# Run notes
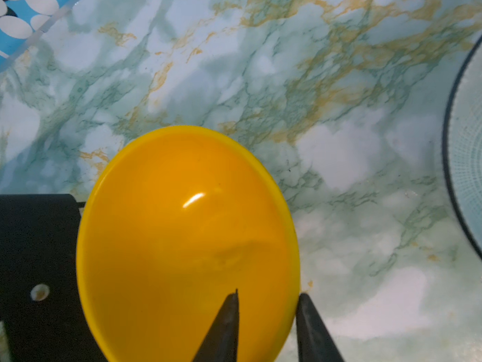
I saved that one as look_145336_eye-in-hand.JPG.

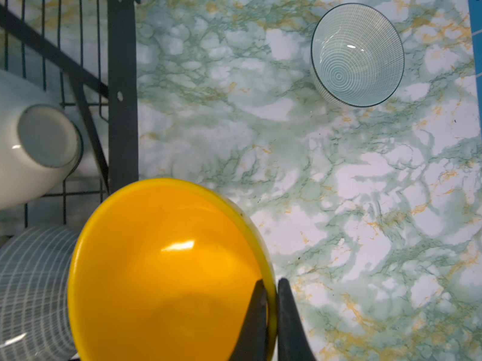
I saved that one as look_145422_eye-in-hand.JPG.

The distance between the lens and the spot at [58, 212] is ten inches.
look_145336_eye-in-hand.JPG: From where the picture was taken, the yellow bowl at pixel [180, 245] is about six inches away.
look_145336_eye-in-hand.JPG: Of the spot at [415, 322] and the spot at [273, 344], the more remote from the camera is the spot at [415, 322].
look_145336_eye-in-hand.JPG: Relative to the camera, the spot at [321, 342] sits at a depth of three inches.
